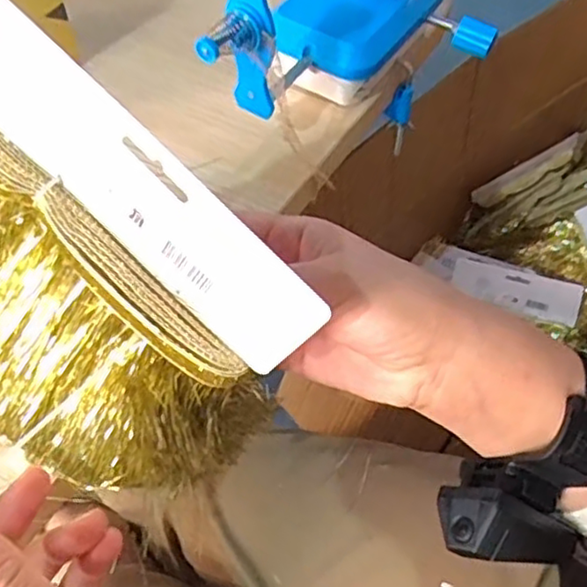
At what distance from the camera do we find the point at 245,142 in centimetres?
51.8

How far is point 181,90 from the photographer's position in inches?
21.82

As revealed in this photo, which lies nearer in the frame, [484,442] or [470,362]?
[470,362]

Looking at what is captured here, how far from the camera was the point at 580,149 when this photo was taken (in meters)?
1.108

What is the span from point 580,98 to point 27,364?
99.1 cm

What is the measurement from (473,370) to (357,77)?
298 mm

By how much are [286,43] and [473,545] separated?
382 mm

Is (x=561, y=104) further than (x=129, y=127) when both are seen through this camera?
Yes

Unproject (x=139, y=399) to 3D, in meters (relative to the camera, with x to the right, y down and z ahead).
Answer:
(-0.069, 0.047, 0.296)

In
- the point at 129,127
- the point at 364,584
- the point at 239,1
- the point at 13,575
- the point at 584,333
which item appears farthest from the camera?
the point at 584,333

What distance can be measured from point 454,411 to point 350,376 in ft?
0.160

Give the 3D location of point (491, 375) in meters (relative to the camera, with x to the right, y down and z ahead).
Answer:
(0.084, 0.035, 0.286)

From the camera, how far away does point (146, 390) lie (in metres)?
0.292

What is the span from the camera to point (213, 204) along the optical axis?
236mm

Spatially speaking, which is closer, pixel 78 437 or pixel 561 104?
pixel 78 437

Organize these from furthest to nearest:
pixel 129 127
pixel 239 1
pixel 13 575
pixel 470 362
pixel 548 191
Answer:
pixel 548 191, pixel 239 1, pixel 470 362, pixel 129 127, pixel 13 575

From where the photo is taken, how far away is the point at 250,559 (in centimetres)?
54.7

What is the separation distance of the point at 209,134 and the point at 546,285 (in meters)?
0.548

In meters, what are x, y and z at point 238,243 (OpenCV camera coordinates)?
(-0.020, -0.018, 0.240)

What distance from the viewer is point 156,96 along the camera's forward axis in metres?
0.554

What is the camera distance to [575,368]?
0.303 metres

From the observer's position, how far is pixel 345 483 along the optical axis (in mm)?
547

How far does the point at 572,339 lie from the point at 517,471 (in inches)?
25.23
